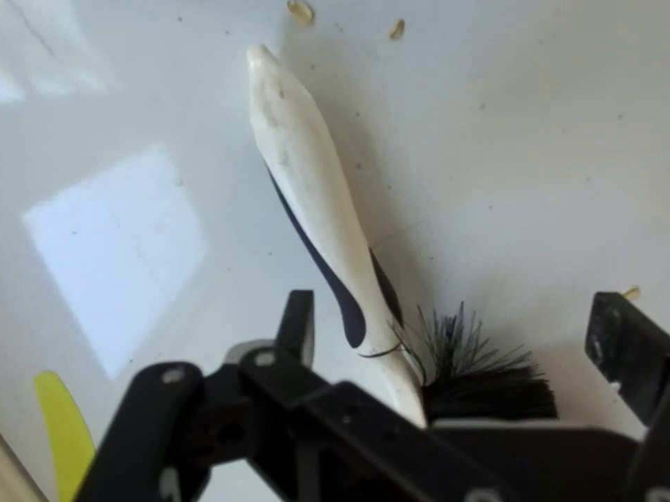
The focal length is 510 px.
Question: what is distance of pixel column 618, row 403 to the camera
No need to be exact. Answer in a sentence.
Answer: The distance from the camera to pixel column 618, row 403 is 24 centimetres.

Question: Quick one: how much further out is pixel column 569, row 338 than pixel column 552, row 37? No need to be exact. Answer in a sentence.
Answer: Pixel column 569, row 338 is more remote from the camera than pixel column 552, row 37 by 5 centimetres.

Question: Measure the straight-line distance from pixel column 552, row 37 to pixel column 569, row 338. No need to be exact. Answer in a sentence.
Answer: The distance from pixel column 552, row 37 to pixel column 569, row 338 is 13 centimetres.

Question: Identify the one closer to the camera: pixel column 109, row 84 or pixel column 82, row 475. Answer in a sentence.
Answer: In the comparison between pixel column 109, row 84 and pixel column 82, row 475, the closer to the camera is pixel column 109, row 84.

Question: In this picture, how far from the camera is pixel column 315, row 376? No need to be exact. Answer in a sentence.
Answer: The distance from the camera to pixel column 315, row 376 is 11 centimetres.

